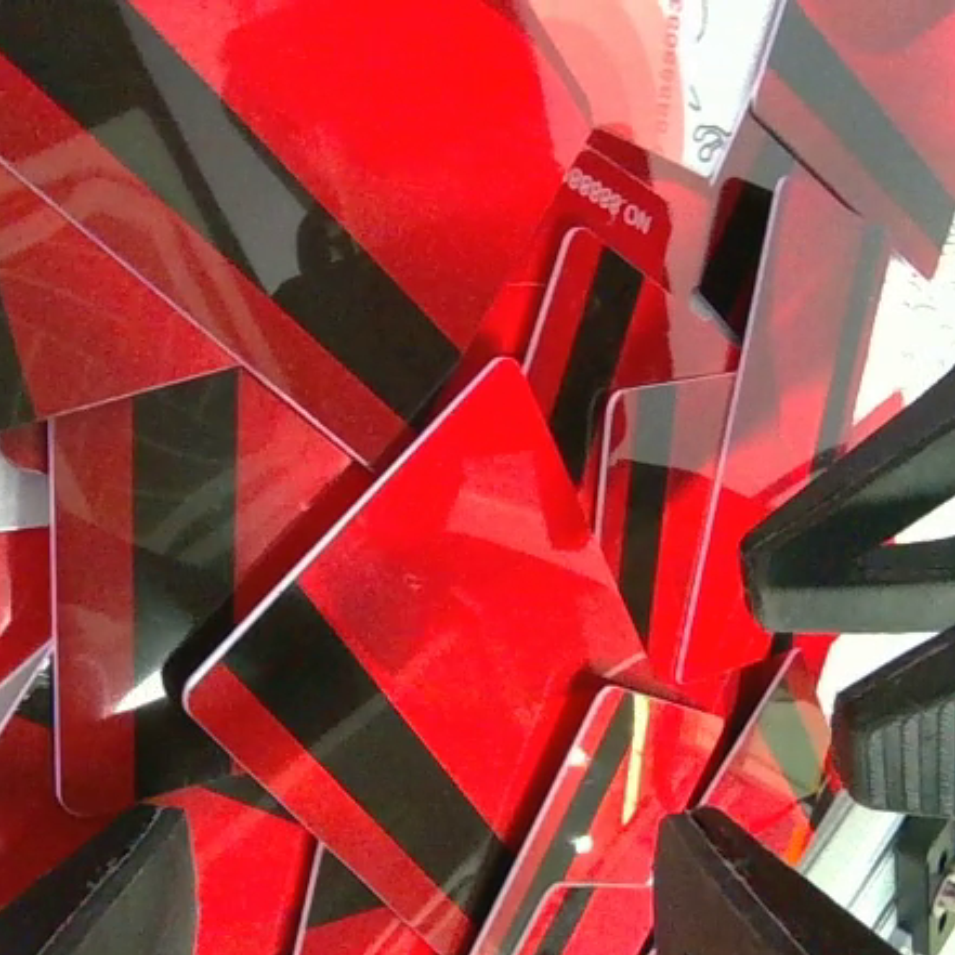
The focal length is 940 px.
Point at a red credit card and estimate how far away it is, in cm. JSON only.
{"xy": [390, 694], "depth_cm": 11.2}
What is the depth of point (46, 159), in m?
0.076
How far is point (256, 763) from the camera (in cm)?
10.1
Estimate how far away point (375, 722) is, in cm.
11.1
